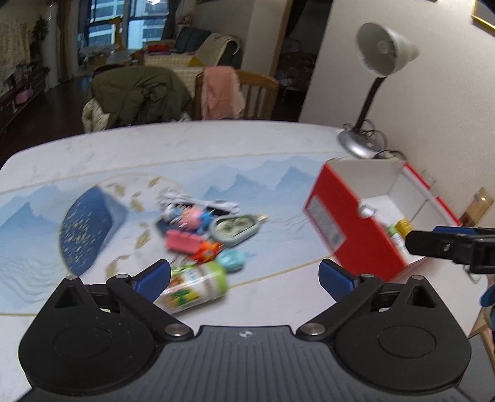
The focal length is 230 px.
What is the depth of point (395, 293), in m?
0.079
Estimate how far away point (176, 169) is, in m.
0.449
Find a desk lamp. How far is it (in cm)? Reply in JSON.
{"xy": [385, 52], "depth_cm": 38.8}
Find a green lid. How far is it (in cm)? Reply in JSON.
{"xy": [219, 272], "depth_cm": 26.2}
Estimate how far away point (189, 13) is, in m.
3.144
